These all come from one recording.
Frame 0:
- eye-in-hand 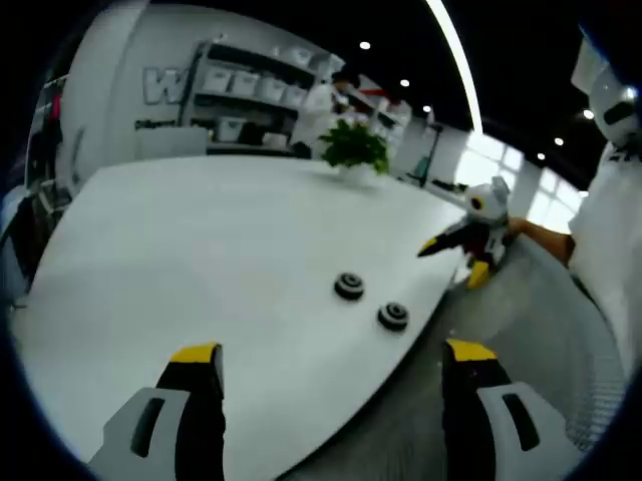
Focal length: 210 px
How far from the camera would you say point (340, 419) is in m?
That's 0.121m.
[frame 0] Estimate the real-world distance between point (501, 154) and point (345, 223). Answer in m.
That's roughly 4.682m.
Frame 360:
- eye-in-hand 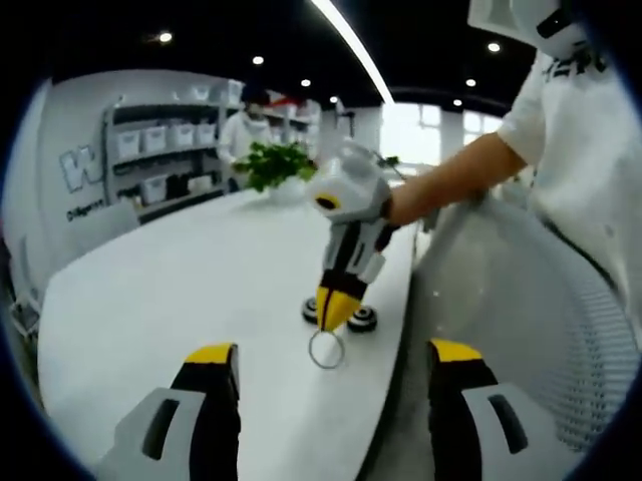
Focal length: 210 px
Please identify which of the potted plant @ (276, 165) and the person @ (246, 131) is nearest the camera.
The potted plant is in front.
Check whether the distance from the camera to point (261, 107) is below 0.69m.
No
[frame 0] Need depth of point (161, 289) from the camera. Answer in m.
0.184m from the camera.
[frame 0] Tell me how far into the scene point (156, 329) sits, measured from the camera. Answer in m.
About 0.147m from the camera.
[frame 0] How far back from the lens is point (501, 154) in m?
2.926m or so.
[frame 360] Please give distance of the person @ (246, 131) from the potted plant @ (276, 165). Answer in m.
It's about 0.863m.
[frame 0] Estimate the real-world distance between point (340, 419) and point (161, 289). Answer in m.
The distance is about 0.224m.
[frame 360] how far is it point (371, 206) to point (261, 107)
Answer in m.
About 1.741m, straight-line.
